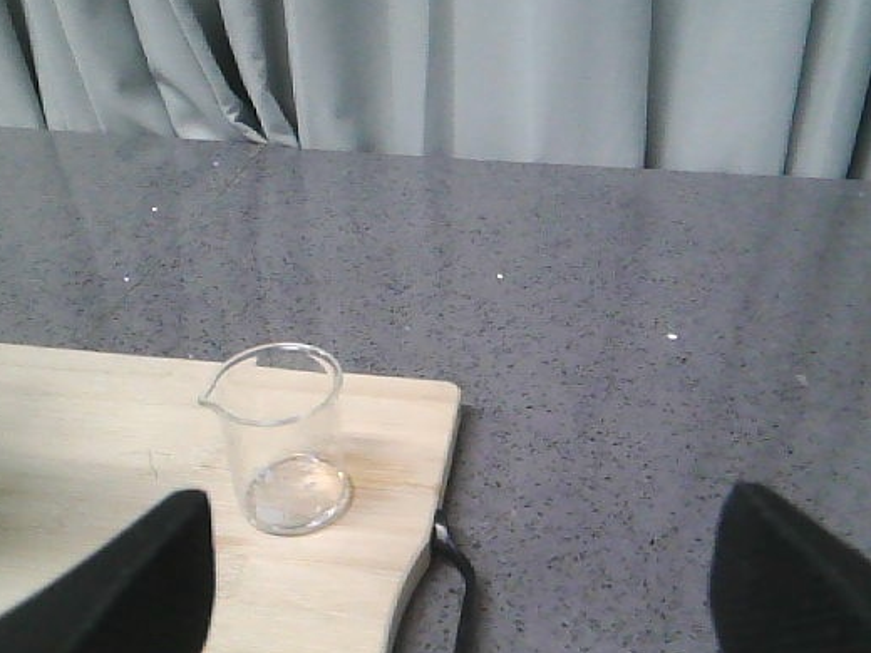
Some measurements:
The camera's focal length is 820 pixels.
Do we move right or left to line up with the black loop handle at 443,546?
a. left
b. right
a. left
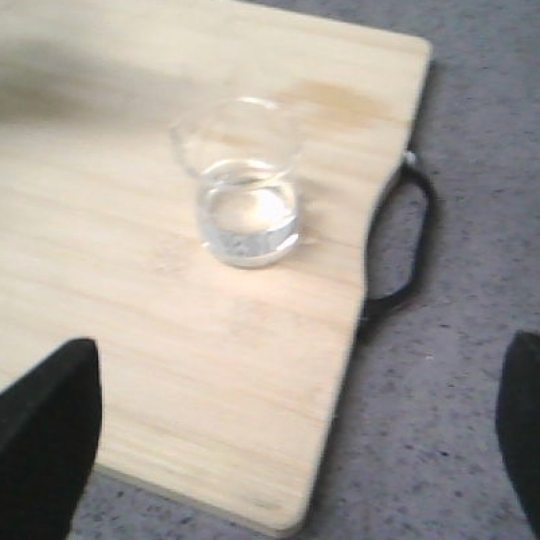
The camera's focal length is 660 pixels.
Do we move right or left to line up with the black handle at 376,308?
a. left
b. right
b. right
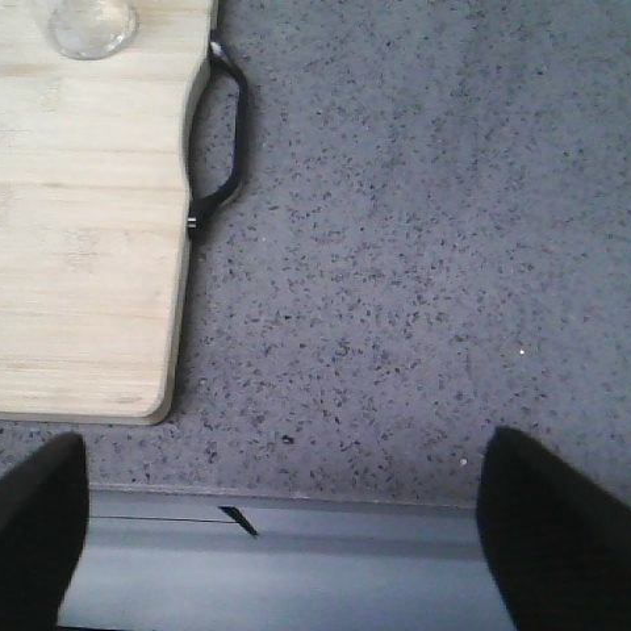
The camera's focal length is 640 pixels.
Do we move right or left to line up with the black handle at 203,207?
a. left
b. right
a. left
